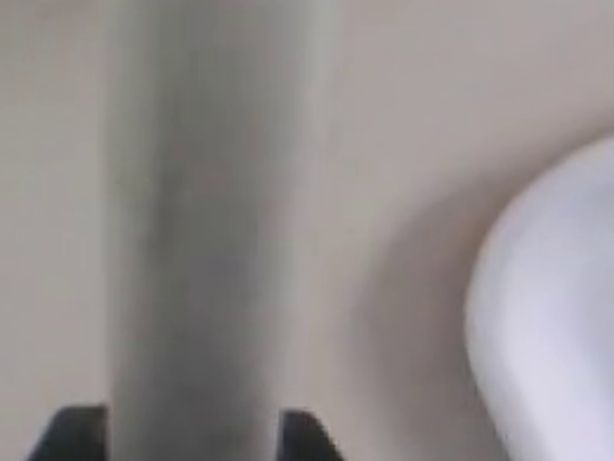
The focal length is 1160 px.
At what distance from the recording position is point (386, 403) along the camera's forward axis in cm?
21.4

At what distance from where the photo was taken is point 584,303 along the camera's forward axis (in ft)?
0.677

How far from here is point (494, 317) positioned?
201 millimetres

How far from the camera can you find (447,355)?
212 mm

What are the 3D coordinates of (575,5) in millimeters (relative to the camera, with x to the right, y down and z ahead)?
(45, -38, 204)

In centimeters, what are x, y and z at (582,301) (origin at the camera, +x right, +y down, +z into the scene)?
(4.7, 1.2, 20.6)

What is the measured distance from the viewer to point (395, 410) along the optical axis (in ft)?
0.702

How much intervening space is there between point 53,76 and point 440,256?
7.7cm

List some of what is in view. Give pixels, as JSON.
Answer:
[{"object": "stick", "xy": [211, 143]}]

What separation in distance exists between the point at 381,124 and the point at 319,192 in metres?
0.016

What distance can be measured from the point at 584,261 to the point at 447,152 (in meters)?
0.029

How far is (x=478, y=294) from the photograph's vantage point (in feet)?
0.666

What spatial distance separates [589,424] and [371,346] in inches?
1.51

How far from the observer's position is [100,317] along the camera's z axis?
21.5 cm

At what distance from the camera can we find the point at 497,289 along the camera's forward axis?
200 mm
